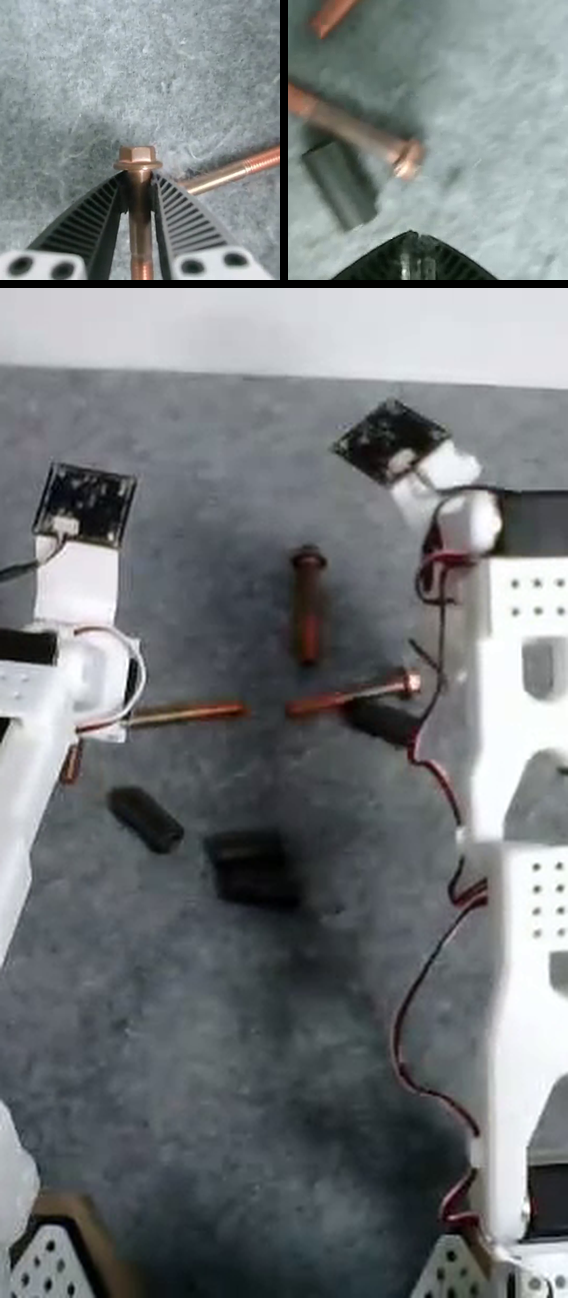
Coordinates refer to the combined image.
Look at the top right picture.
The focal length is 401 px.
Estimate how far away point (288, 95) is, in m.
0.148
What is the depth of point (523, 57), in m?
0.165
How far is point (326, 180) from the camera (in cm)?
14.9
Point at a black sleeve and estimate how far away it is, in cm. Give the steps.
Position in the image: (342, 186)
Endpoints: (321, 143), (366, 223)
Apparent size = √((366 − 321)² + (223 − 143)²) = 92 px
Real size ≈ 3.5 cm
Depth = focal length × real size / apparent size = 401 × 3.5 / 92 = 15.3 cm
